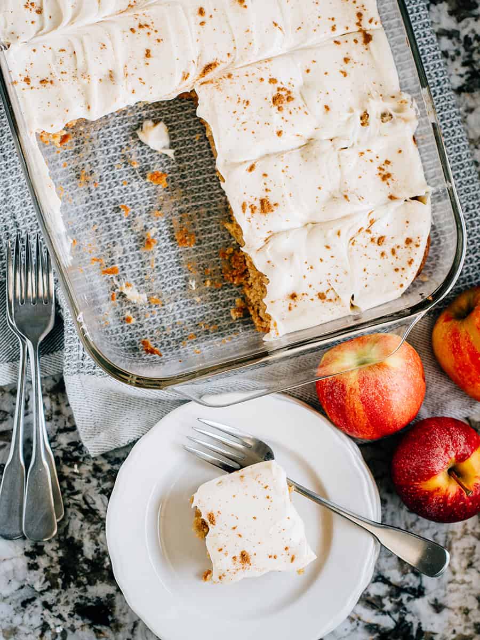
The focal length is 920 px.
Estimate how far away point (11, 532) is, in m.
0.585
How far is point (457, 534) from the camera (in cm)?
58.7
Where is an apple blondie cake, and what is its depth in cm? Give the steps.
Position in the image: (249, 525)
Opposite edges: (221, 476), (278, 569)
Apparent size = √((278 − 221)² + (569 − 476)²) = 109 px
Actual size ≈ 6.5 cm
Distance = focal length × actual size / apparent size = 920 × 6.5 / 109 = 54.9 cm
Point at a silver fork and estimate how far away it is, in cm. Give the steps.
Position in the image: (35, 332)
Opposite edges: (28, 234), (42, 540)
Apparent size = √((42 − 28)² + (540 − 234)²) = 306 px
Actual size ≈ 19.1 cm
Distance = focal length × actual size / apparent size = 920 × 19.1 / 306 = 57.4 cm
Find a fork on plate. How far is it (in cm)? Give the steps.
Position in the image: (256, 450)
Opposite edges: (193, 428), (447, 566)
Apparent size = √((447 − 193)² + (566 − 428)²) = 289 px
Actual size ≈ 17.6 cm
Distance = focal length × actual size / apparent size = 920 × 17.6 / 289 = 56.0 cm
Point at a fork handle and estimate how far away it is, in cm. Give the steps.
Position in the image: (38, 469)
Opposite edges: (34, 344), (40, 540)
Apparent size = √((40 − 34)² + (540 − 344)²) = 196 px
Actual size ≈ 12.3 cm
Distance = focal length × actual size / apparent size = 920 × 12.3 / 196 = 57.7 cm
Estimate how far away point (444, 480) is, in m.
0.550
